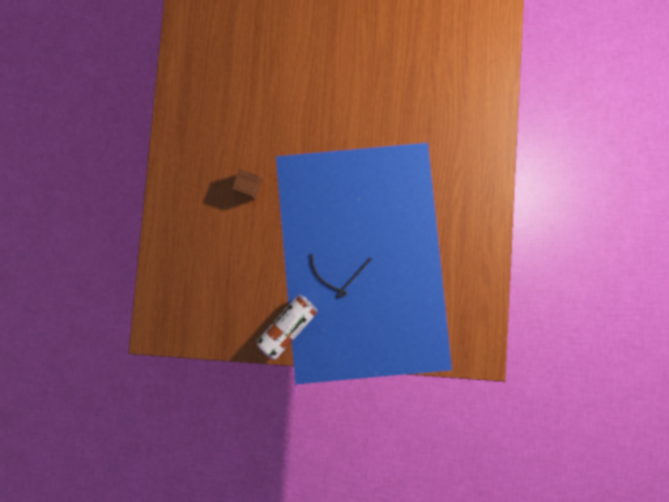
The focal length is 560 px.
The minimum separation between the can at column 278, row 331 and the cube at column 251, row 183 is 8.6 inches.
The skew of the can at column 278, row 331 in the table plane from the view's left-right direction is 48 degrees.
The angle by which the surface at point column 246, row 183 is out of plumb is 90 degrees.
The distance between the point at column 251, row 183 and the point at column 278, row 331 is 11.9 inches.
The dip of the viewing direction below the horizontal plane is 85 degrees.
